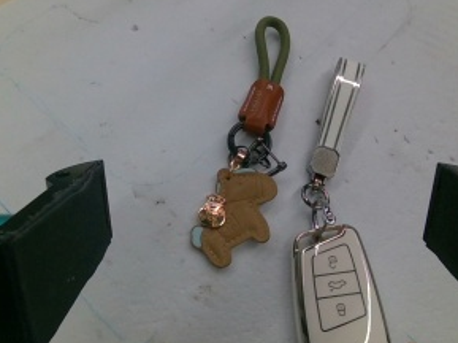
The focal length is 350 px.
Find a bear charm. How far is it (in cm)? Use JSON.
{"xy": [233, 224], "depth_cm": 18.6}
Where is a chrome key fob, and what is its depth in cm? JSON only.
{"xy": [338, 308], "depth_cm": 16.0}
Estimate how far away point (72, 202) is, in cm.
7.5
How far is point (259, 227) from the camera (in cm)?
18.4
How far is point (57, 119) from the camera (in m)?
0.22
